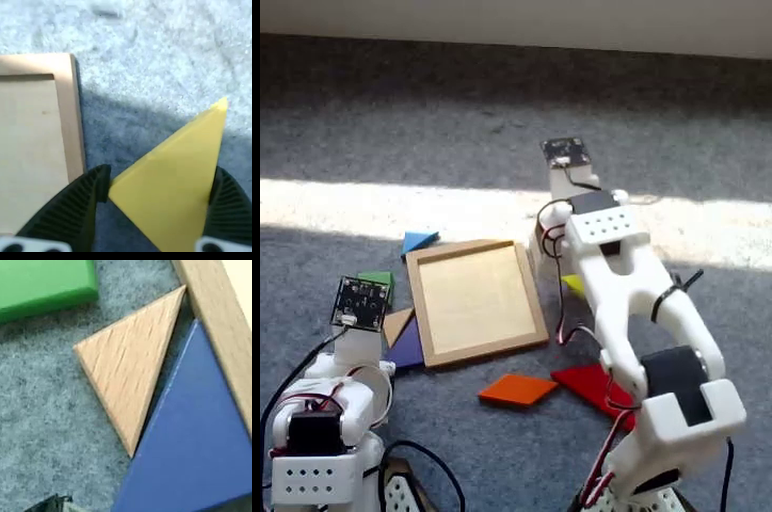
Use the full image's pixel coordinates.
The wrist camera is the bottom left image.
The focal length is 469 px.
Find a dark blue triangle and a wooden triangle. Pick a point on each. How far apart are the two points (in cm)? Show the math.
Dark blue triangle: at (193, 442), depth ≈ 12.0 cm
Wooden triangle: at (134, 364), depth ≈ 12.4 cm
Offset in the image plane ≈ 2.5 cm
Depth offset = 12.4 − 12.0 = 0.4 cm
Straight-line distance = √(offset in the image plane² + depth offset²) = √(2.5² + 0.4²) = 2.5 cm
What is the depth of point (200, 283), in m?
0.123
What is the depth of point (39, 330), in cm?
13.7
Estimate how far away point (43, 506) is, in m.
0.125
